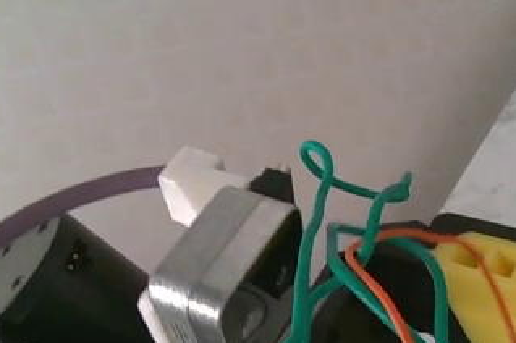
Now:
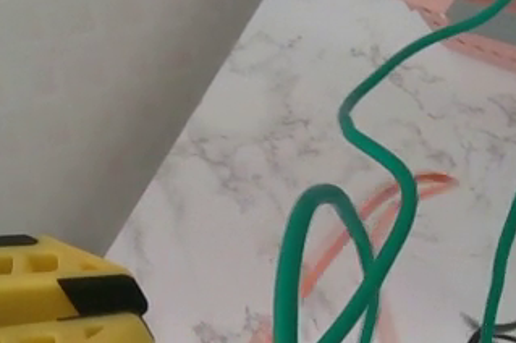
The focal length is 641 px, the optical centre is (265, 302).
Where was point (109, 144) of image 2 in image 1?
hidden
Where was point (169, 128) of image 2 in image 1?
hidden
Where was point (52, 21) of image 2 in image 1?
[312, 189]
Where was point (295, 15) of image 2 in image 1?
[497, 168]
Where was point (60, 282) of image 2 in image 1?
moved
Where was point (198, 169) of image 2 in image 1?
hidden
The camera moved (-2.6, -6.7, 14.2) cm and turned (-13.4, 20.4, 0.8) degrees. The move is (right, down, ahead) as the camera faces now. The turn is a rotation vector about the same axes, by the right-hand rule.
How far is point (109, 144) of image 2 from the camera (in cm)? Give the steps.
Same point in image 1: hidden, so can't triangulate
Depth ≈ 65.5 cm
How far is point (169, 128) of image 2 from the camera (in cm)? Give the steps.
Same point in image 1: hidden, so can't triangulate
Depth ≈ 68.9 cm
